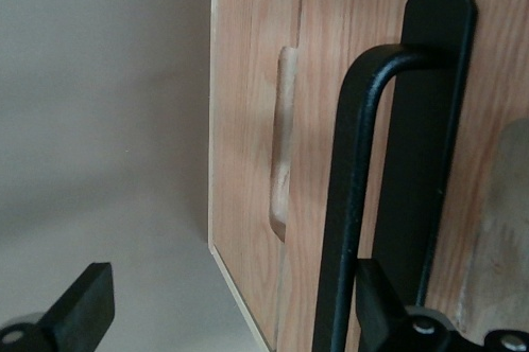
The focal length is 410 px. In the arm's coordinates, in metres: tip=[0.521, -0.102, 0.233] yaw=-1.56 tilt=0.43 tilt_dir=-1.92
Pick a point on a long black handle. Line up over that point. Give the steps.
Long black handle: pixel (419, 153)
Going straight down, the gripper lands at: (145, 103)
Error right in the image ≈ 0.063 m
Error up in the image ≈ 0.041 m (as if seen from straight overhead; perspective puts the point's pixel below the landing spot)
Image right, in the arm's axes = (cos(yaw), sin(yaw)) = (cos(-1.56), sin(-1.56)) = (0.011, -1.000)
Image up, in the arm's axes = (-sin(yaw), cos(yaw)) = (1.000, 0.011)
Move = error right · image right + error up · image up = 0.063 · (0.011, -1.000) + 0.041 · (1.000, 0.011) = (0.042, -0.063) m
New position = tip + move = (0.521, -0.102) + (0.042, -0.063) = (0.563, -0.165) m
Distance to move = √(0.042² + (-0.063)²) = 0.076 m
Already lined up (within 0.02 m)? 0.076 ≥ 0.02, so no
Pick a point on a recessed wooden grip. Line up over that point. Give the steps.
Recessed wooden grip: pixel (283, 142)
Going straight down, the gripper lands at: (145, 103)
Error right in the image ≈ 0.066 m
Error up in the image ≈ 0.003 m
Image right, in the arm's axes = (cos(yaw), sin(yaw)) = (cos(-1.56), sin(-1.56)) = (0.011, -1.000)
Image up, in the arm's axes = (-sin(yaw), cos(yaw)) = (1.000, 0.011)
Move = error right · image right + error up · image up = 0.066 · (0.011, -1.000) + 0.003 · (1.000, 0.011) = (0.004, -0.066) m
New position = tip + move = (0.521, -0.102) + (0.004, -0.066) = (0.525, -0.168) m
Distance to move = √(0.004² + (-0.066)²) = 0.066 m
Already lined up (within 0.02 m)? 0.066 ≥ 0.02, so no
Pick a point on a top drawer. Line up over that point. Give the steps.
Top drawer: pixel (514, 15)
Going straight down, the gripper lands at: (145, 103)
Error right in the image ≈ 0.072 m
Error up in the image ≈ 0.091 m
Image right, in the arm's axes = (cos(yaw), sin(yaw)) = (cos(-1.56), sin(-1.56)) = (0.011, -1.000)
Image up, in the arm's axes = (-sin(yaw), cos(yaw)) = (1.000, 0.011)
Move = error right · image right + error up · image up = 0.072 · (0.011, -1.000) + 0.091 · (1.000, 0.011) = (0.092, -0.071) m
New position = tip + move = (0.521, -0.102) + (0.092, -0.071) = (0.613, -0.173) m
Distance to move = √(0.092² + (-0.071)²) = 0.116 m
Already lined up (within 0.02 m)? 0.116 ≥ 0.02, so no
